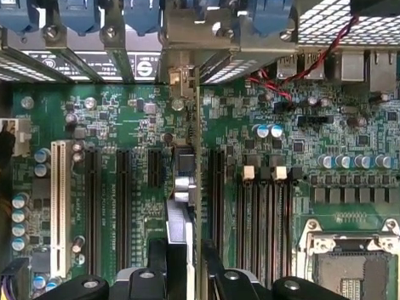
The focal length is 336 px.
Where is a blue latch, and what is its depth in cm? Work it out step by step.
Pixel: (78, 9)
Edges: (61, 15), (96, 8)
Span in pixels = sqrt((96 - 61)**2 + (15 - 8)**2) = 36 px
Actual span ~ 1.1 cm
Depth = focal length * actual span / span in pixels = 336 * 1.1 / 36 = 10.3 cm
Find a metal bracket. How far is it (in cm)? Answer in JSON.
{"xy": [180, 74], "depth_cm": 19.2}
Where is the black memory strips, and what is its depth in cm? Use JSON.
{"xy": [268, 210], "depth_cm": 22.4}
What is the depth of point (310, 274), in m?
0.228
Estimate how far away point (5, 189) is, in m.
0.217
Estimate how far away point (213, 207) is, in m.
0.220
